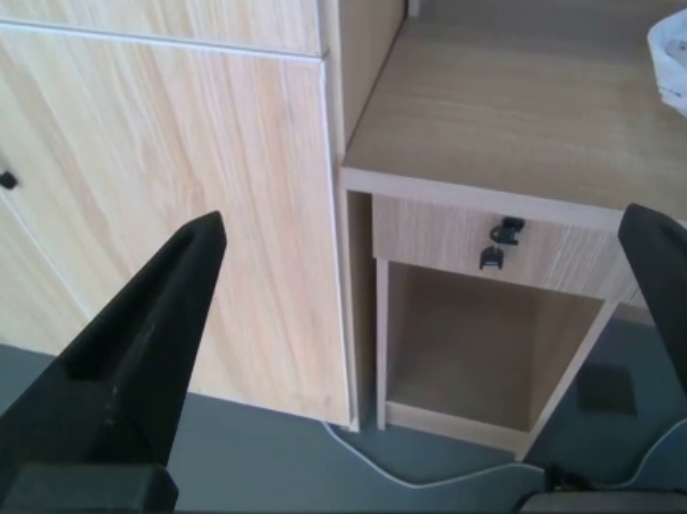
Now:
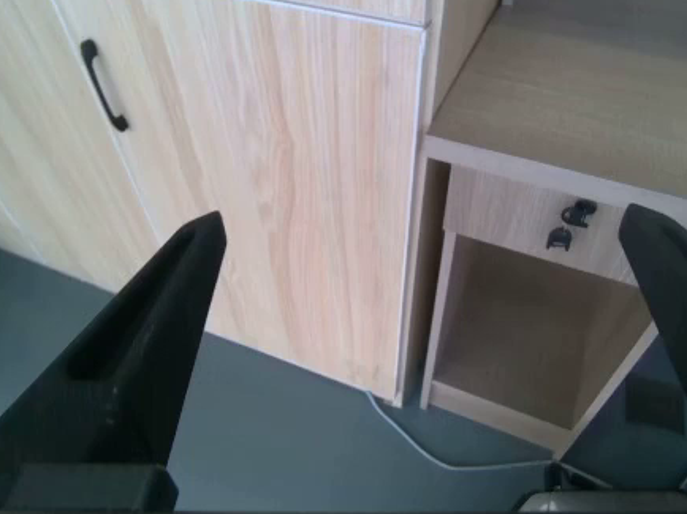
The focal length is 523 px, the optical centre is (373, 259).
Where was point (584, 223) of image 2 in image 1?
[514, 241]
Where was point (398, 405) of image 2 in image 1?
[355, 430]
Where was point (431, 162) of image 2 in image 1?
[350, 193]
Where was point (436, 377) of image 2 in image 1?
[389, 398]
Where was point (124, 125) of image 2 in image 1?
[11, 182]
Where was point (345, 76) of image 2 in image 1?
[246, 114]
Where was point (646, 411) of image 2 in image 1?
[598, 400]
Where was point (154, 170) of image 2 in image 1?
[55, 225]
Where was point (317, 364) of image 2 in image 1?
[265, 401]
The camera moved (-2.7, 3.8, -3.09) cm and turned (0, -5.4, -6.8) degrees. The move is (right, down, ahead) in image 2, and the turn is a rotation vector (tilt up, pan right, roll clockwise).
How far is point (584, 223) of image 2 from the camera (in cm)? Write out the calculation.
In image 1: (514, 241)
Lens distortion: small
With the camera's turn undone = (514, 241) rotated by (0, 5.4, 6.8) degrees = (569, 261)
Parallax in y = 261 - 223 = 38 px
Pixels from centre = 261 - 259 = 2 px
Depth = (focal length · move down - pixels from centre · move ahead) / parallax = (523 · 3.8 - 2 · (-3.09)) / 38 = (1987.4 - (-6.18)) / 38 = 1993.58 / 38 = 52.5 cm
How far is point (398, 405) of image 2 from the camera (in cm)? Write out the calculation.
In image 1: (355, 430)
Lens distortion: small
With the camera's turn undone = (355, 430) rotated by (0, 5.4, 6.8) degrees = (384, 429)
Parallax in y = 429 - 405 = 24 px
Pixels from centre = 429 - 259 = 170 px
Depth = (focal length · move down - pixels from centre · move ahead) / parallax = (523 · 3.8 - 170 · (-3.09)) / 24 = (1987.4 - (-525.3)) / 24 = 2512.7 / 24 = 104.7 cm
